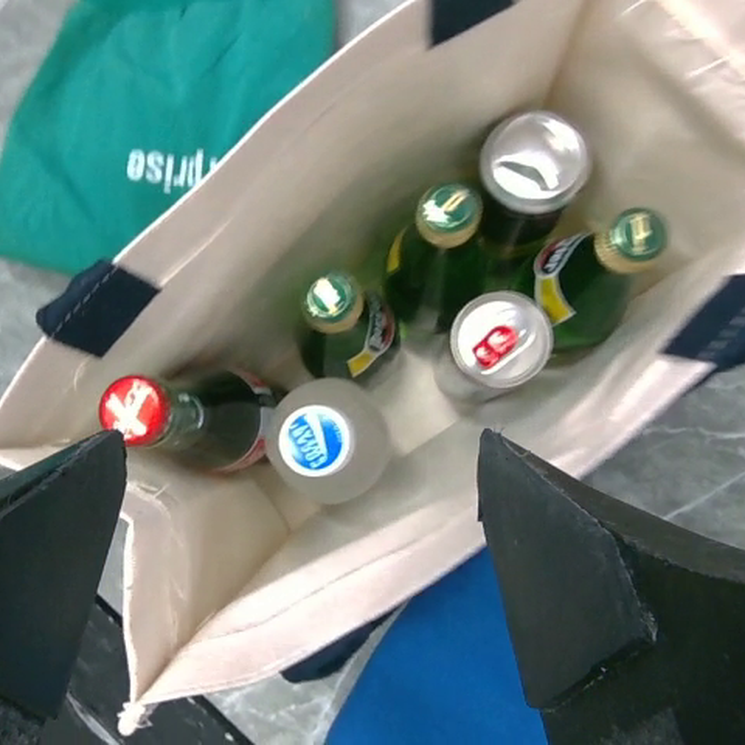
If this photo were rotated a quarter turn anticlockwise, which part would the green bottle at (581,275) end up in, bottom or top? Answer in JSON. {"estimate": "top"}
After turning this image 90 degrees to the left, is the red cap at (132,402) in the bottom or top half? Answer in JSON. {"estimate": "bottom"}
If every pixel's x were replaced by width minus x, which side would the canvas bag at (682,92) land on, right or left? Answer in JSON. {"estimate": "left"}
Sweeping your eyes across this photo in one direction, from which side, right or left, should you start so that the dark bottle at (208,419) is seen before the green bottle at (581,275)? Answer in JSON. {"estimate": "left"}
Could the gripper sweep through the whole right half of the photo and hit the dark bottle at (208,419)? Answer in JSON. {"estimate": "no"}
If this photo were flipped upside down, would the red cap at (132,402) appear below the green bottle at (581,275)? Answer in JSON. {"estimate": "no"}
